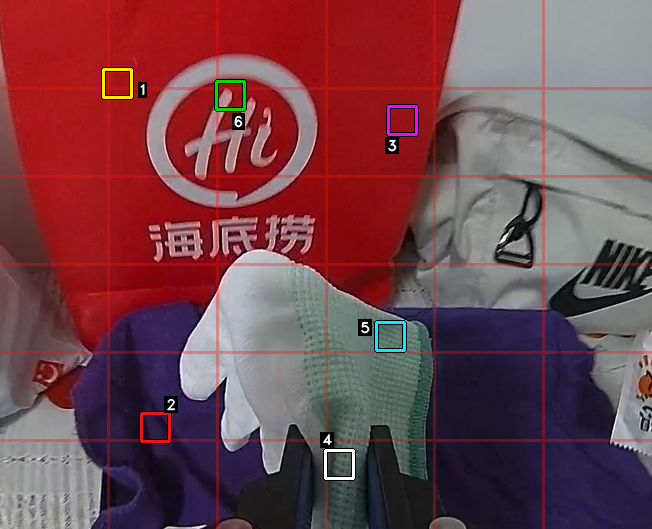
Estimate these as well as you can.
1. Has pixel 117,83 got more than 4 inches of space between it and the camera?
yes
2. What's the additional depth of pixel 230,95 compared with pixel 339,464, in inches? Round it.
approximately 4 inches
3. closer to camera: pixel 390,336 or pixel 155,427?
pixel 390,336
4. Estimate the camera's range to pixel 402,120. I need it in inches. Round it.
approximately 10 inches
